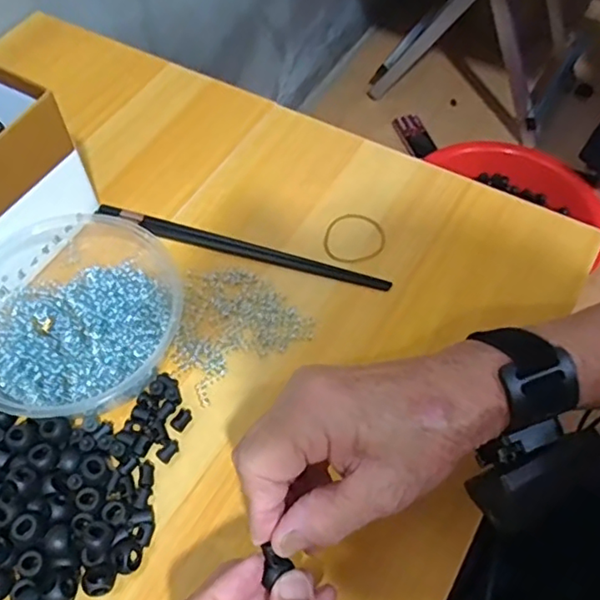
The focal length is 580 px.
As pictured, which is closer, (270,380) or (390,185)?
(270,380)

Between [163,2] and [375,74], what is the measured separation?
647 millimetres

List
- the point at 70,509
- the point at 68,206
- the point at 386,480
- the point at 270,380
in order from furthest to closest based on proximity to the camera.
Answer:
the point at 68,206 → the point at 270,380 → the point at 70,509 → the point at 386,480

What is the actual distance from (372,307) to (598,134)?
1072 mm

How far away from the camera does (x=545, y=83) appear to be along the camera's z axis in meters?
1.447

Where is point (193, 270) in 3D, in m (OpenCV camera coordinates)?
(-0.081, -0.021, 0.439)

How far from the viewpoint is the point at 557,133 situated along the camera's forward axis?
1.420m

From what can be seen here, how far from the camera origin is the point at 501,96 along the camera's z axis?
1369mm

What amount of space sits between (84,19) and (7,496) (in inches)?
23.03

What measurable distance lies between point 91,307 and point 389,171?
26.1cm

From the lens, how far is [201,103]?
21.82 inches

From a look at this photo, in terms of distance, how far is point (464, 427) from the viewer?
26.3 centimetres

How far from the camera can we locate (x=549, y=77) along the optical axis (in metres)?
1.437

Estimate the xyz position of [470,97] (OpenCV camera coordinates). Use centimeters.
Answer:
(37.7, -44.7, 135.8)

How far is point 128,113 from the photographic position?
551 mm

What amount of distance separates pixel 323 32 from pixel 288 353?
3.514 feet

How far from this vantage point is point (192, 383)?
38.7cm

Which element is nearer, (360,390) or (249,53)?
(360,390)

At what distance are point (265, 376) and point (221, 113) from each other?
275 mm

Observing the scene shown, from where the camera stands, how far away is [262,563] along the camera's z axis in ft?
0.882

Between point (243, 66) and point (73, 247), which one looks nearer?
point (73, 247)

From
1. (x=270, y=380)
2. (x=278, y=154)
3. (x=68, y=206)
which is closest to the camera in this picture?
(x=270, y=380)

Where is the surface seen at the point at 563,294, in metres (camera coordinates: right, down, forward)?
(0.189, -0.002, 0.429)
